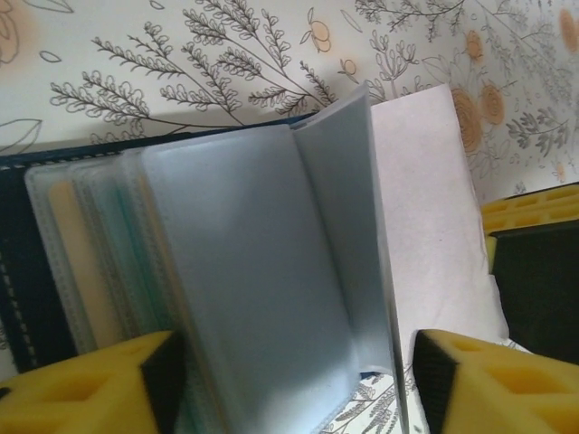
The gripper should back off from the tan card at (77, 272); which way should it move sideways?
Answer: Right.
how far and which way, in camera directions (left/right, up/down, forward/back), is the teal card at (131, 262) from the tan card at (77, 272)? (Unit: cm)
Answer: 1.4 cm right, then 0.2 cm up, then 0.2 cm forward.
